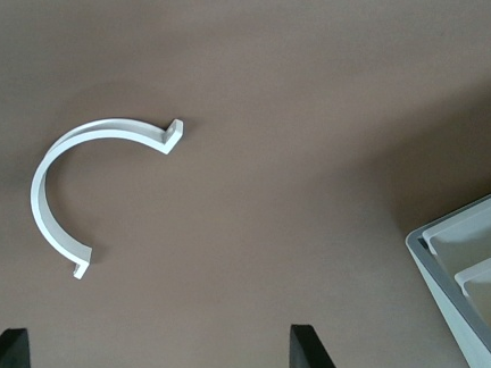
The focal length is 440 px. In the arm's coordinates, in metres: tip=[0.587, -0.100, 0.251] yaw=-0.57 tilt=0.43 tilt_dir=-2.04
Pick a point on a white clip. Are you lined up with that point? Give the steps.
White clip: at (40, 198)
Where the gripper would land: (163, 94)
Error right in the image ≈ -0.121 m
Error up in the image ≈ -0.093 m
Image right, in the arm's axes = (cos(yaw), sin(yaw)) = (cos(-0.57), sin(-0.57)) = (0.842, -0.540)
Image up, in the arm's axes = (-sin(yaw), cos(yaw)) = (0.540, 0.842)
Move = error right * image right + error up * image up = -0.121 * (0.842, -0.540) + (-0.093) * (0.540, 0.842) = (-0.152, -0.013) m
New position = tip + move = (0.587, -0.100) + (-0.152, -0.013) = (0.435, -0.113) m
Length of the move = sqrt((-0.152)^2 + (-0.013)^2) = 0.153 m
Lined up (within 0.02 m)? 0.153 >= 0.02, so no
